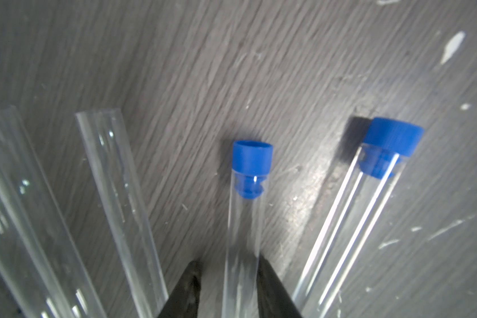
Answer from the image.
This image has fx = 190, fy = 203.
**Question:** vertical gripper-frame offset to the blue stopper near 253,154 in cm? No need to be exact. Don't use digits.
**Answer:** Up by six centimetres

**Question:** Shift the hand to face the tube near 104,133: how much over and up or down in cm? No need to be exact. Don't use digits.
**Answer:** Left by five centimetres and up by six centimetres

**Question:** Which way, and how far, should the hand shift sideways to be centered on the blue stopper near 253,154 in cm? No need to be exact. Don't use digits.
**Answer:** Right by one centimetre

